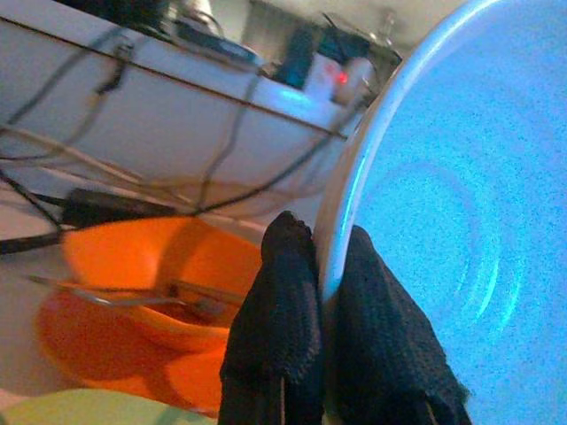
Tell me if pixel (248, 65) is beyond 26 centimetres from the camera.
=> Yes
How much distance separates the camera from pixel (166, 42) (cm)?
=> Its depth is about 43.6 centimetres.
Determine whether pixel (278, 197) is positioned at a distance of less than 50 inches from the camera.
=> Yes
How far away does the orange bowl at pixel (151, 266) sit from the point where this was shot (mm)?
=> It's about 354 millimetres away.
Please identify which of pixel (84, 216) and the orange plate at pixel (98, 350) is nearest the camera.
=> The orange plate at pixel (98, 350) sits closer.
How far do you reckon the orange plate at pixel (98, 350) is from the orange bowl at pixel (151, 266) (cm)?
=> Best guess: 11.0 centimetres.
